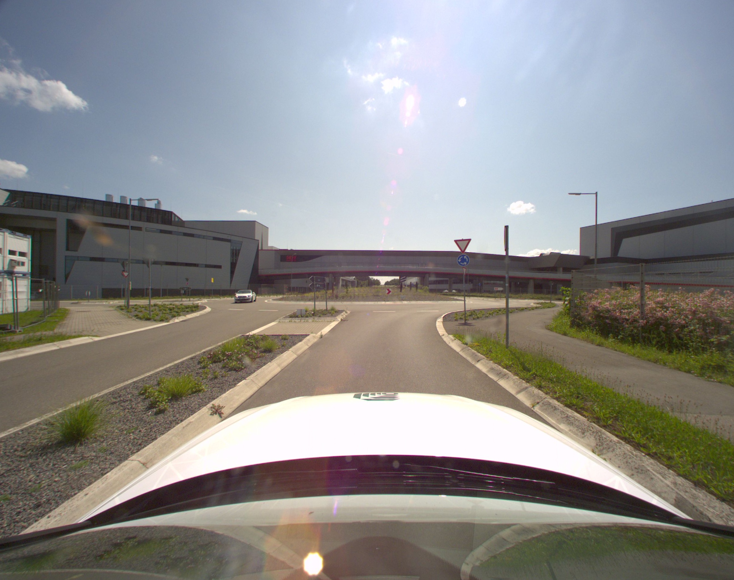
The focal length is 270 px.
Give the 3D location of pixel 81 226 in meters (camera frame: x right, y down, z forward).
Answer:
(-51.88, -10.91, 49.03)

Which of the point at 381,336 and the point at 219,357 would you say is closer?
the point at 219,357

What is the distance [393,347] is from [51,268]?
7416 centimetres

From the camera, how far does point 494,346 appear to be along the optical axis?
5.89 meters

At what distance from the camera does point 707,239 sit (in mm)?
77191

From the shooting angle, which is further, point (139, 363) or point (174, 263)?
point (174, 263)

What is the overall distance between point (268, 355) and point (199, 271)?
205 feet

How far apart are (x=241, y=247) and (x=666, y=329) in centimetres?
7125

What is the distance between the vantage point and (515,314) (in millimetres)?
15202

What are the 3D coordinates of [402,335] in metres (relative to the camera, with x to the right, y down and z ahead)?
(0.97, 1.48, 8.80)

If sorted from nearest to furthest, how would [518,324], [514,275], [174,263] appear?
[518,324] → [174,263] → [514,275]

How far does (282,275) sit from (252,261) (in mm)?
8155

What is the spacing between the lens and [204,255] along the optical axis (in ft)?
193

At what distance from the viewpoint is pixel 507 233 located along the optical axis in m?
6.35

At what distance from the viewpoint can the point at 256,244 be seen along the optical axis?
6929cm

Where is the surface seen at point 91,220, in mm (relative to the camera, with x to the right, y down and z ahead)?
(-48414, -11565, 47300)

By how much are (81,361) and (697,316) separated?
1348 centimetres

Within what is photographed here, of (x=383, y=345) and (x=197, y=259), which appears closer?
(x=383, y=345)

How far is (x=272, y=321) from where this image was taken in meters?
13.1

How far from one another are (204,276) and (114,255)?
1442 cm

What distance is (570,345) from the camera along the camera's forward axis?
7.21 metres

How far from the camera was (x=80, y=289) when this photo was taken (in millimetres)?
46706

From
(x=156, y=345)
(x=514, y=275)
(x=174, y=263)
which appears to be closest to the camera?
(x=156, y=345)
